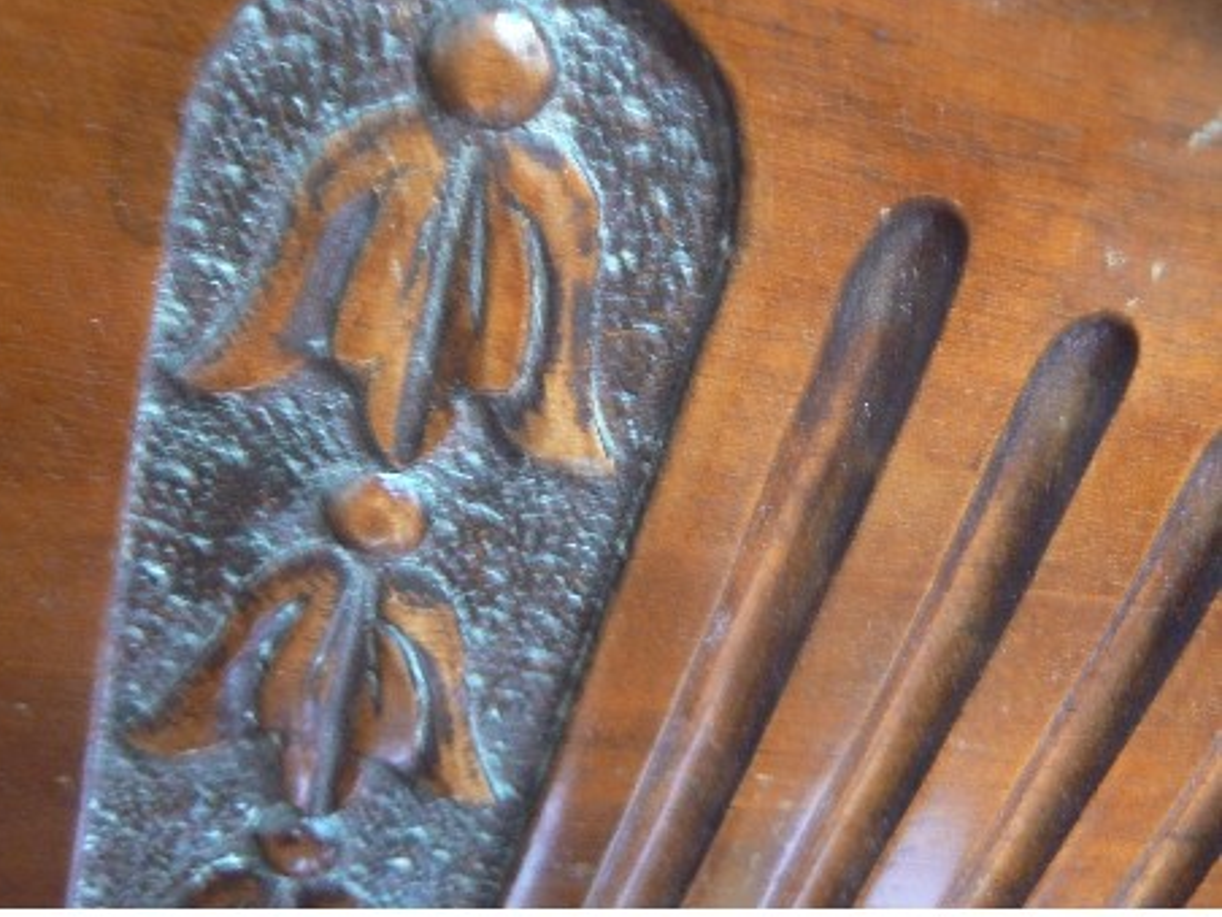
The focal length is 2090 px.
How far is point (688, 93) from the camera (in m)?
0.23
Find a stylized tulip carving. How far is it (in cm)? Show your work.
Location: (442, 258)
Endpoints: (393, 463), (501, 9)
Size in pixels = √((501 - 393)² + (463 - 9)²) = 467 px
Real size ≈ 5.1 cm
Distance from the camera = focal length × real size / size in pixels = 2090 × 5.1 / 467 = 22.8 cm
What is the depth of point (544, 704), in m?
0.27
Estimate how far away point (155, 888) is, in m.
0.27
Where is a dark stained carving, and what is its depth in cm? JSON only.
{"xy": [398, 417], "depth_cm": 23.8}
